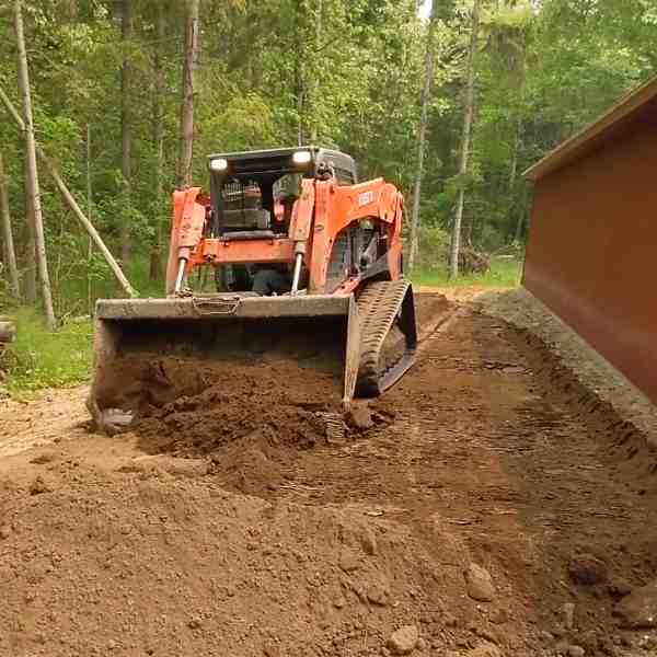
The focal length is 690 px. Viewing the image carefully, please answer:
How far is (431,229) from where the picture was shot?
92.0 ft

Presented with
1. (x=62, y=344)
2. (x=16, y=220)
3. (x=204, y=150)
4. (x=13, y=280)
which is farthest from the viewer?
(x=16, y=220)

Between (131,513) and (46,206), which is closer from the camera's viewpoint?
(131,513)

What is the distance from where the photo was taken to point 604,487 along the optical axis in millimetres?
4461

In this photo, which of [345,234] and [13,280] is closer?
[345,234]

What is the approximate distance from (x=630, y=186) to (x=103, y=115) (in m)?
13.5

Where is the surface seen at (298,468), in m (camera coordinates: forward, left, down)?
(4.56, 0.20, 0.93)

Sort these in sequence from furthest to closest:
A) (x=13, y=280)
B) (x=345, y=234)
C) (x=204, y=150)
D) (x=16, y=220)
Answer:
(x=16, y=220)
(x=204, y=150)
(x=13, y=280)
(x=345, y=234)

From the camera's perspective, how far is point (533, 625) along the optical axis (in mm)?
2998

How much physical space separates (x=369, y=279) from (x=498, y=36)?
1912 centimetres

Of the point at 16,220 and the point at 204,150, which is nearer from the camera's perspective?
the point at 204,150

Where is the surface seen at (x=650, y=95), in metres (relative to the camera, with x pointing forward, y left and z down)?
(6.11, -2.87, -2.07)

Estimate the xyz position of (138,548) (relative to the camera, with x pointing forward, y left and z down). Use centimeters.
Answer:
(336, 93, 108)

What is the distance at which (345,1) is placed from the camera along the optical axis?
62.4ft

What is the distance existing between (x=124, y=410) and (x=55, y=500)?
1.67 metres

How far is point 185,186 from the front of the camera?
10.7m

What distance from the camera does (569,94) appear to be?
27.0 metres

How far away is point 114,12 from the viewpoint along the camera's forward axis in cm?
1644

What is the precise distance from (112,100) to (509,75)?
14760 mm

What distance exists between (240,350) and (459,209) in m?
16.9

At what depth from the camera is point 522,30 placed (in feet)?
74.4

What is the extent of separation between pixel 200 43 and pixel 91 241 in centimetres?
466

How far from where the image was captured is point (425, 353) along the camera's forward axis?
856 centimetres
